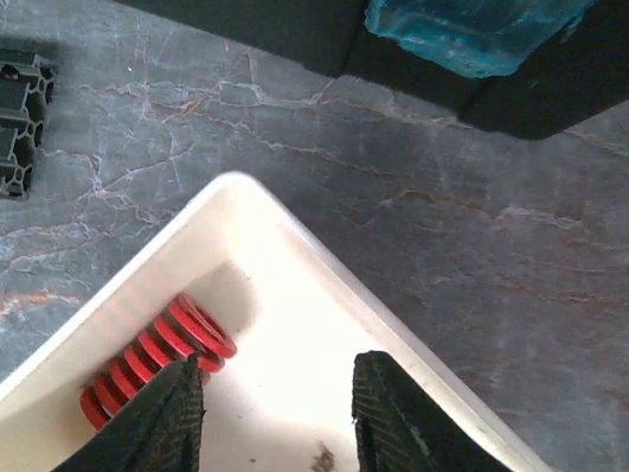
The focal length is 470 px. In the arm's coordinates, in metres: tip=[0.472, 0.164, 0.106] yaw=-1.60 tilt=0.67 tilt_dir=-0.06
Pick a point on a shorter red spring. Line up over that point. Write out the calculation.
Shorter red spring: at (185, 330)
Where the gripper would land: (255, 360)
Offset right in the picture ≈ -0.025 m
Offset up in the picture ≈ 0.011 m
Picture right, in the arm's axes = (cos(yaw), sin(yaw)) = (cos(-1.60), sin(-1.60)) = (-0.029, -1.000)
Picture up, in the arm's axes = (-sin(yaw), cos(yaw)) = (1.000, -0.029)
Move = offset right · picture right + offset up · picture up = -0.025 · (-0.029, -1.000) + 0.011 · (1.000, -0.029) = (0.012, 0.025) m
New position = tip + move = (0.472, 0.164) + (0.012, 0.025) = (0.484, 0.189) m
Distance to move = √(0.012² + 0.025²) = 0.028 m
Lined up already (within 0.02 m)? 0.028 ≥ 0.02, so no
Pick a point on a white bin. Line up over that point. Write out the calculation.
White bin: at (301, 317)
Where the gripper would land: (255, 360)
Offset right in the picture ≈ 0.018 m
Offset up in the picture ≈ 0.017 m
Picture right, in the arm's axes = (cos(yaw), sin(yaw)) = (cos(-1.60), sin(-1.60)) = (-0.029, -1.000)
Picture up, in the arm's axes = (-sin(yaw), cos(yaw)) = (1.000, -0.029)
Move = offset right · picture right + offset up · picture up = 0.018 · (-0.029, -1.000) + 0.017 · (1.000, -0.029) = (0.016, -0.018) m
New position = tip + move = (0.472, 0.164) + (0.016, -0.018) = (0.488, 0.146) m
Distance to move = √(0.016² + (-0.018)²) = 0.024 m
Lined up already (within 0.02 m)? 0.024 ≥ 0.02, so no
